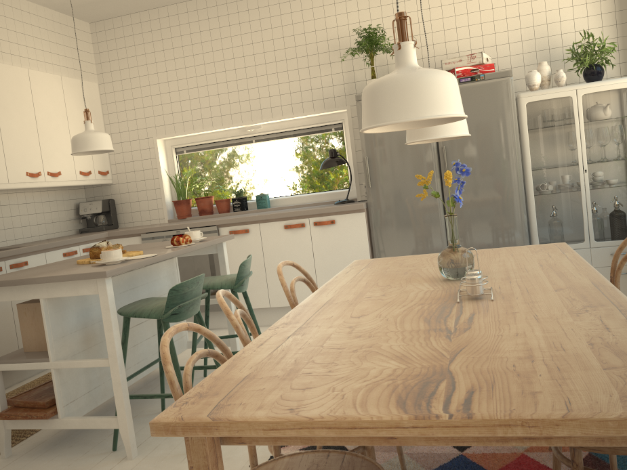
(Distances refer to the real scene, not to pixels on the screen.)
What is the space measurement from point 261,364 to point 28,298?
190cm

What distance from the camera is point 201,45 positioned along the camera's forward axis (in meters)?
5.40

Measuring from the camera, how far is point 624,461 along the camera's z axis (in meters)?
2.15

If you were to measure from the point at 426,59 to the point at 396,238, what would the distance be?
1.52m

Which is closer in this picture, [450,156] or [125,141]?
[450,156]

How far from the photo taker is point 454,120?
4.38 ft

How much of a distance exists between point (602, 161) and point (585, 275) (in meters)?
2.83

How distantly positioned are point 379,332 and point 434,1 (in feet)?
13.5

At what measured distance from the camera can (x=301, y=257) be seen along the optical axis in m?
4.79

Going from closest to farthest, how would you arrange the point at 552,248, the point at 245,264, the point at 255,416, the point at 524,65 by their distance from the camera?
the point at 255,416 → the point at 552,248 → the point at 245,264 → the point at 524,65

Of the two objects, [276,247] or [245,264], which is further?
[276,247]

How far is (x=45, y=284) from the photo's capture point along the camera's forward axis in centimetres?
271

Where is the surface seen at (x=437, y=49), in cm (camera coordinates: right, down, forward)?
(101, -151, 487)

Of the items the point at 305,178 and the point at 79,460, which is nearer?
the point at 79,460

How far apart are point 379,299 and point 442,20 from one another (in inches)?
145

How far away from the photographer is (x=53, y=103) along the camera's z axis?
506 centimetres

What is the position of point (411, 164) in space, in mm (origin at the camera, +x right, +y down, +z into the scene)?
(733, -532, 4519)

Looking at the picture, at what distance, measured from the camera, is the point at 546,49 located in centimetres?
467

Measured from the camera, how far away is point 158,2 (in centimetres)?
532

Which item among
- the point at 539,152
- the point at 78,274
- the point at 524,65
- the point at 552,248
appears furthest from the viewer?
the point at 524,65

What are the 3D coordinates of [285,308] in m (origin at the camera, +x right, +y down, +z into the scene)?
(-0.23, 0.60, 4.93)

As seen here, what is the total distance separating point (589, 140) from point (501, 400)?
3820mm

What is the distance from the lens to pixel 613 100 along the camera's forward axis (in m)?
4.18
